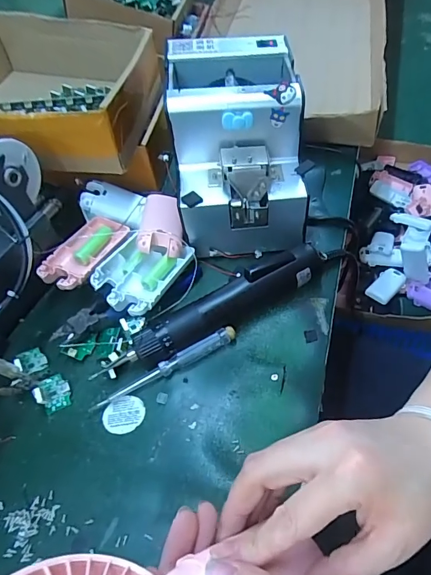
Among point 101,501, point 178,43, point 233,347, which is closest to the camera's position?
point 101,501

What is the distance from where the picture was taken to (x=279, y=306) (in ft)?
1.333

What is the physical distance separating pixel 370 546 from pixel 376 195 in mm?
822

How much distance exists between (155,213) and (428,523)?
0.383 m

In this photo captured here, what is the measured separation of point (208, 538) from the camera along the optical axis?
225 millimetres

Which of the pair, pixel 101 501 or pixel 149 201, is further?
pixel 149 201

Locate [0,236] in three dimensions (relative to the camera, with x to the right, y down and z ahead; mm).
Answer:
(-186, -44, 399)

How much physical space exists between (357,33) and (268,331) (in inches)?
30.35

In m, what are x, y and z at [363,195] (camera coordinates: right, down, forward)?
(0.342, -0.206, 0.891)

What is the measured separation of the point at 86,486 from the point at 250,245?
267mm

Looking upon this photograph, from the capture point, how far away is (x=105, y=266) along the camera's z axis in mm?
421

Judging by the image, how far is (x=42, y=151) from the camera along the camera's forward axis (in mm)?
425

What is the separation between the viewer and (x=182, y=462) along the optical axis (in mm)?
328

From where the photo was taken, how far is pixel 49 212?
1.442 ft

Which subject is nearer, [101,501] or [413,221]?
[101,501]

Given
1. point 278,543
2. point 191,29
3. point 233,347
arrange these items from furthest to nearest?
1. point 191,29
2. point 233,347
3. point 278,543

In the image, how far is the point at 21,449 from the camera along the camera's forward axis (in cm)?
35.5

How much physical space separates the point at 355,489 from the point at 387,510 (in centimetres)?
2.5

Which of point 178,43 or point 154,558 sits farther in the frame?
point 178,43

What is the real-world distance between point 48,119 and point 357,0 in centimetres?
73.7

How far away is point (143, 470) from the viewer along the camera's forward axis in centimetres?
32.9

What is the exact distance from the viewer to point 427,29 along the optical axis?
2.221 meters

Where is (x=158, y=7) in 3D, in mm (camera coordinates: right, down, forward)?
(-77, -410, 638)
